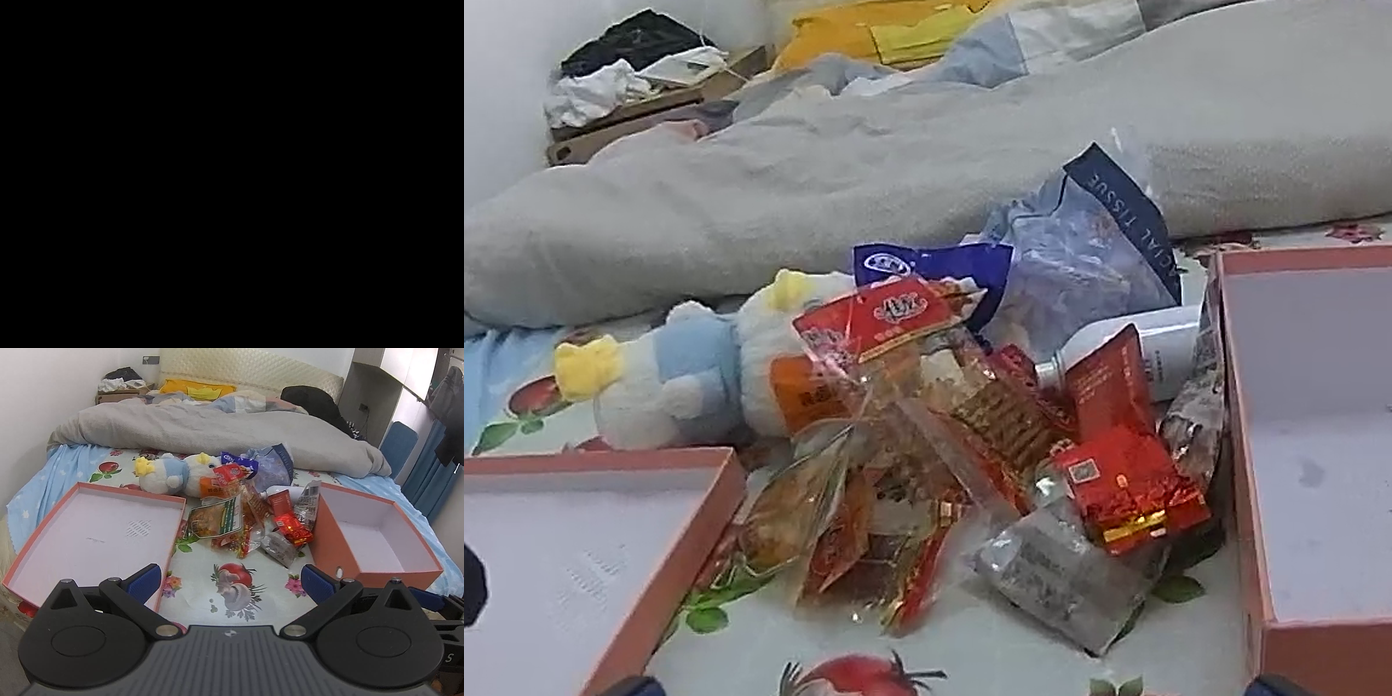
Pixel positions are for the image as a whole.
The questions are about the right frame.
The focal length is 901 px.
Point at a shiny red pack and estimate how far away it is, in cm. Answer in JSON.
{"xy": [1124, 481], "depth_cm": 47.5}
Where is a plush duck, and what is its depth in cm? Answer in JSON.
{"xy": [685, 373], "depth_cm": 58.2}
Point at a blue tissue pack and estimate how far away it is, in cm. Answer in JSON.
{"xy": [1088, 240], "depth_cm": 60.3}
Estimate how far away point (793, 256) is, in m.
0.801
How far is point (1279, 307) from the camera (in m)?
0.503
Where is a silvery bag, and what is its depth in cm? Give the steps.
Position in the image: (1053, 582)
Edge pixels: (1006, 526), (1140, 609)
Size in the image = √((1140 − 1006)² + (609 − 526)²) = 158 px
True size ≈ 8.3 cm
Depth = focal length × true size ÷ size in the image = 901 × 8.3 ÷ 158 = 47.3 cm
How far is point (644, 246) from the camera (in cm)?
82.7
